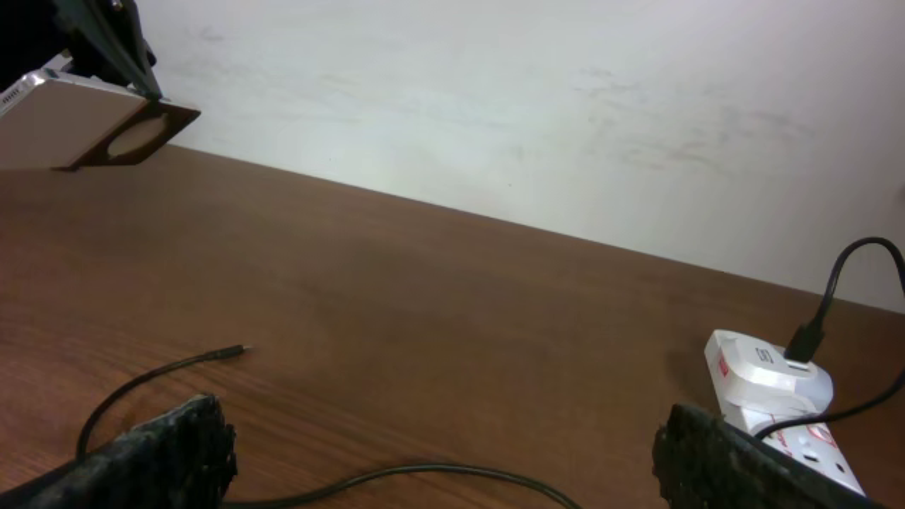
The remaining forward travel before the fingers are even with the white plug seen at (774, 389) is 0.177 m.
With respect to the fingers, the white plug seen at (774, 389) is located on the right.
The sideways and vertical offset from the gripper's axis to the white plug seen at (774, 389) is 0.224 m right and 0.145 m down.
